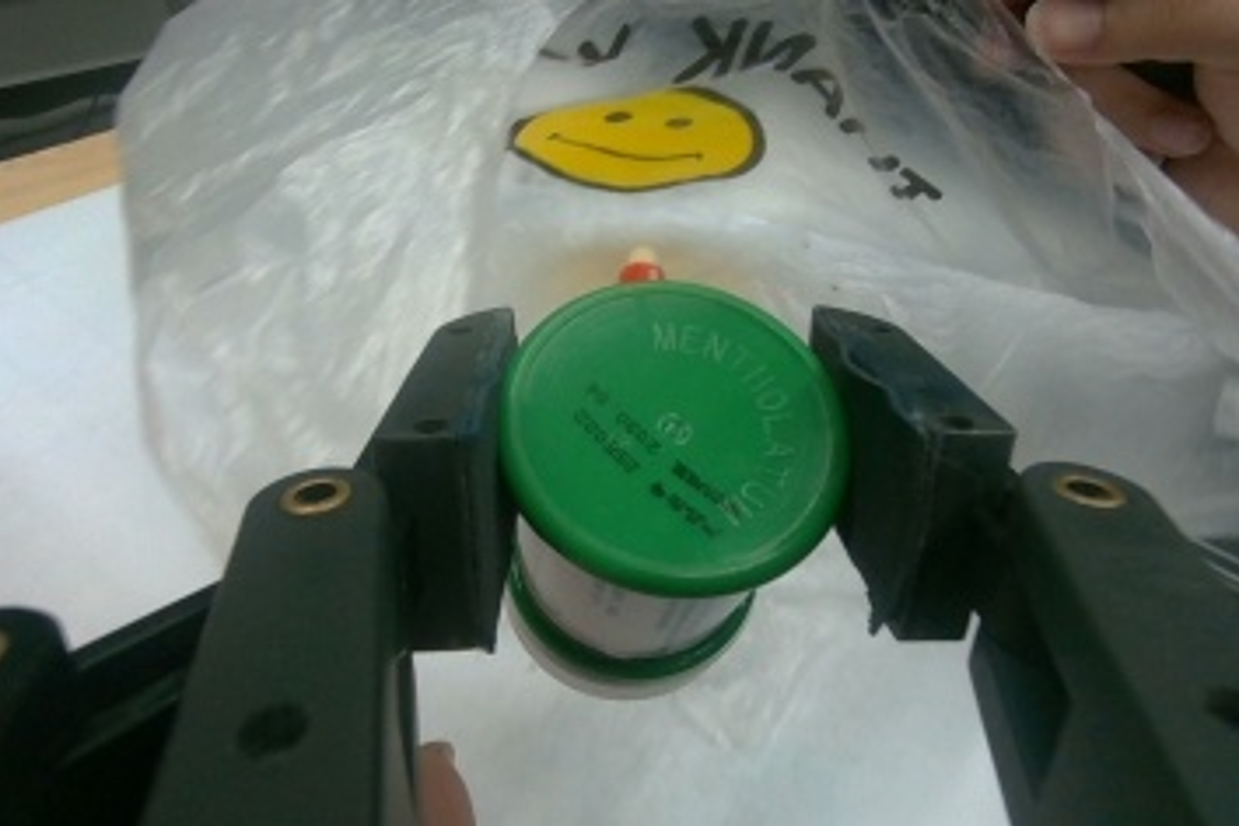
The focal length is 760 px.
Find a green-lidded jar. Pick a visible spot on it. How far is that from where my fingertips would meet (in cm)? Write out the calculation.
Where the fingertips would meet: at (657, 388), depth ≈ 10.8 cm
Green-lidded jar: at (670, 425), depth ≈ 8.1 cm
Ahead = object depth − fingertip depth = 8.1 − 10.8 = -2.7 cm
Right of the fingertips ≈ 0.0 cm
Down from the fingertips ≈ 0.5 cm
Total distance = √(ahead² + right² + down²) = √((-2.7)² + 0.0² + 0.5²) = 2.7 cm
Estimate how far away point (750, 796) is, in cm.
20.7
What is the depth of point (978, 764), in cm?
22.0
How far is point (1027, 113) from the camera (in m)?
0.242
